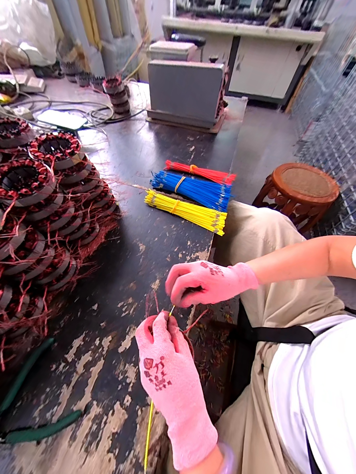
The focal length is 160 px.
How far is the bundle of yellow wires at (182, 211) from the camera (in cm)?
47.7
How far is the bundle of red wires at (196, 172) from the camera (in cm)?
56.5
